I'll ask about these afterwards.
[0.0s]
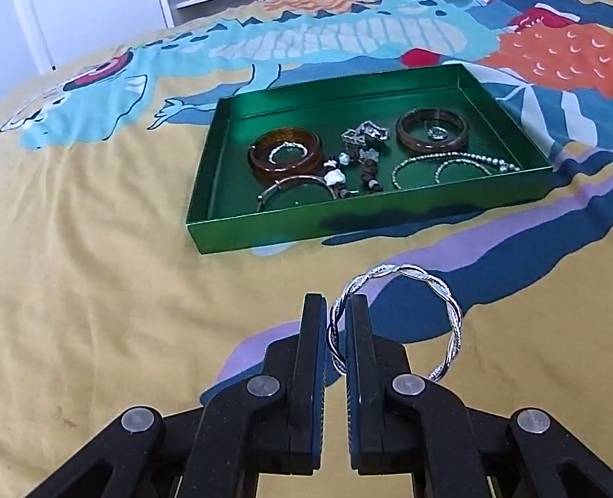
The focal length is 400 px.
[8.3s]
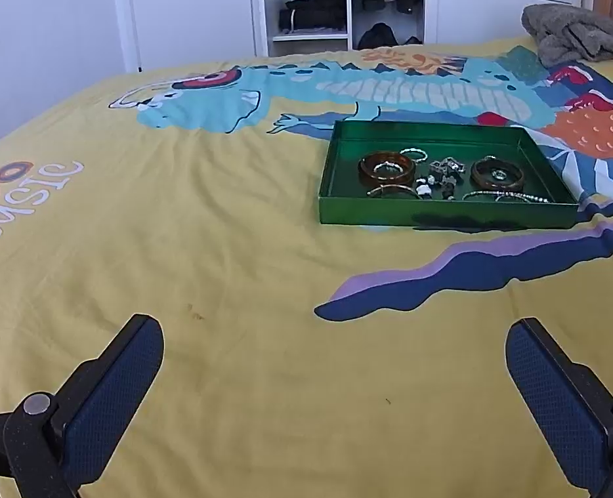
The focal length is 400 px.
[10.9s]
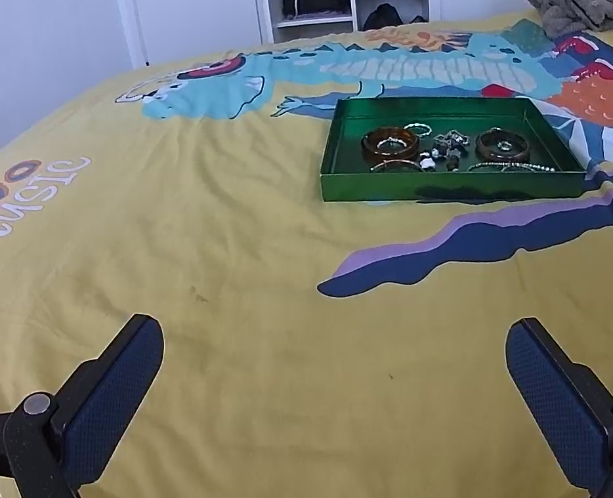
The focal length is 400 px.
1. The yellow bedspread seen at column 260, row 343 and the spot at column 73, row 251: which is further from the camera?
the spot at column 73, row 251
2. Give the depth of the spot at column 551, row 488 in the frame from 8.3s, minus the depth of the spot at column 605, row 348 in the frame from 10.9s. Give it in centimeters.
-4.4 centimetres
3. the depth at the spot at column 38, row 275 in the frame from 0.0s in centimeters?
about 33.9 centimetres
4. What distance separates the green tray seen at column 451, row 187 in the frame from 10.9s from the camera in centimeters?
about 40.4 centimetres
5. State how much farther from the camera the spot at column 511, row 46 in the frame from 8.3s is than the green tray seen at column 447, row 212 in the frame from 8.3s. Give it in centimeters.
about 64.7 centimetres
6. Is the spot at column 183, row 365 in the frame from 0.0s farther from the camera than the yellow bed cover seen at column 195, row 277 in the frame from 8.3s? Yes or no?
no
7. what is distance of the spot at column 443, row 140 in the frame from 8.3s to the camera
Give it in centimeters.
about 57.9 centimetres
